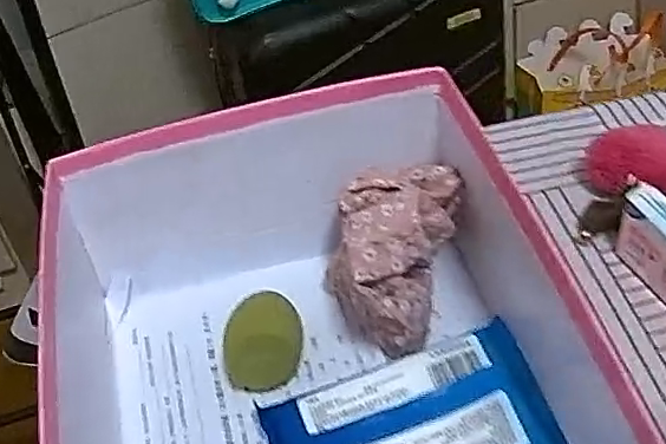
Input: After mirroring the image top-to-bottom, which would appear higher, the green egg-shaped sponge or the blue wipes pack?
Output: The blue wipes pack
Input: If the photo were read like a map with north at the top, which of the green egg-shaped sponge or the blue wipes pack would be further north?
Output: The green egg-shaped sponge
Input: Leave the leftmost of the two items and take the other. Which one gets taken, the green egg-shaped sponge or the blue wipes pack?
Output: The blue wipes pack
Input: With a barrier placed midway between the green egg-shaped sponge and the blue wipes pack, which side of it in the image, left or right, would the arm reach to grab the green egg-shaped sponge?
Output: Left
